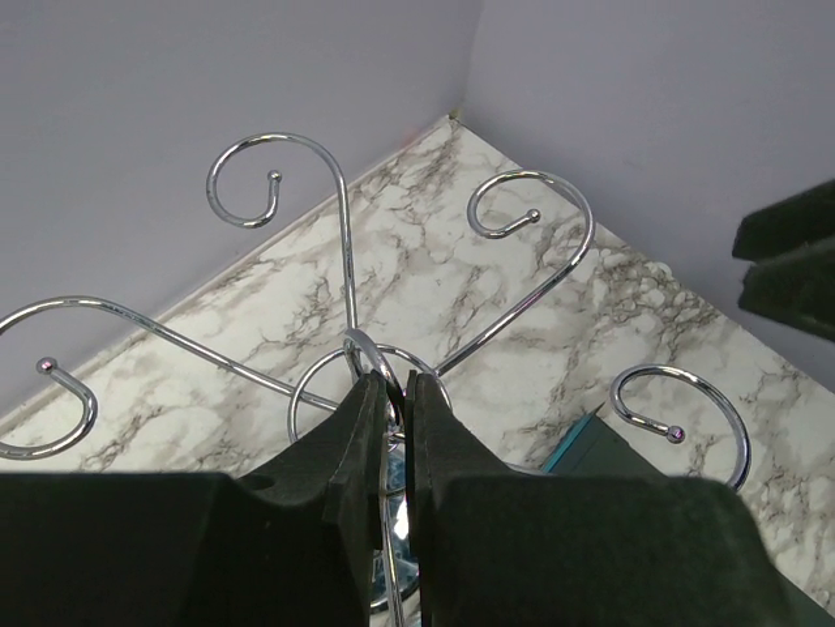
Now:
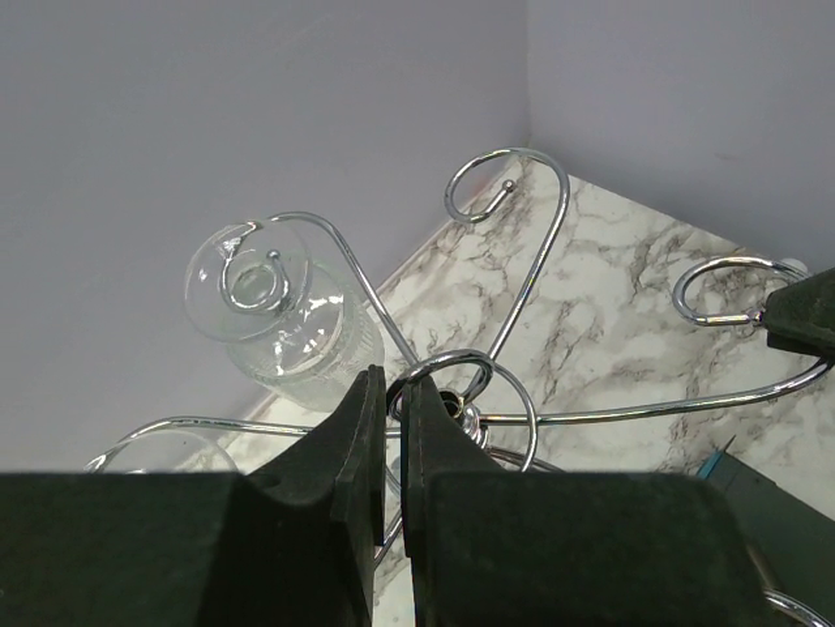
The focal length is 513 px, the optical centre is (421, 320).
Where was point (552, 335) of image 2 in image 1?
[461, 295]
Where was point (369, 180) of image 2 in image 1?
[311, 107]
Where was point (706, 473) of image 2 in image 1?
[577, 431]
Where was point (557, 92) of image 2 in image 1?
[499, 65]
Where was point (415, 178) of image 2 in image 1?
[354, 116]
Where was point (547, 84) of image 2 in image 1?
[491, 55]
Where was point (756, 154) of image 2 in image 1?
[656, 167]
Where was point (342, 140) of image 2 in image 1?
[294, 57]
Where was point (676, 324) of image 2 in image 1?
[568, 302]
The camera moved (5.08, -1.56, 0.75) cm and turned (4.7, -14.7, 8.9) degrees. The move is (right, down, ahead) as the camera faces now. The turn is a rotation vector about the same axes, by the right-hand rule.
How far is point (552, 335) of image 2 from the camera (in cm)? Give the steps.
Same point in image 1: (461, 295)
Lens distortion: small
With the camera's turn undone = (461, 295) rotated by (-4.7, 14.7, -8.9) degrees = (597, 320)
Shift in x = 597 - 552 = 45 px
Pixels from centre = 597 - 421 = 176 px
Depth = (focal length × move right - pixels from centre × move ahead) / shift = (513 × 5.08 - 176 × 0.75) / 45 = (2606.04 - 132) / 45 = 2474.04 / 45 = 55.0 cm
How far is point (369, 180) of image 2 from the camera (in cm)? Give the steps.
Same point in image 1: (311, 107)
Lens distortion: small
With the camera's turn undone = (311, 107) rotated by (-4.7, 14.7, -8.9) degrees = (418, 168)
Shift in x = 418 - 369 = 49 px
Pixels from centre = 418 - 421 = -3 px
Depth = (focal length × move right - pixels from centre × move ahead) / shift = (513 × 5.08 - (-3) × 0.75) / 49 = (2606.04 - (-2.25)) / 49 = 2608.29 / 49 = 53.2 cm
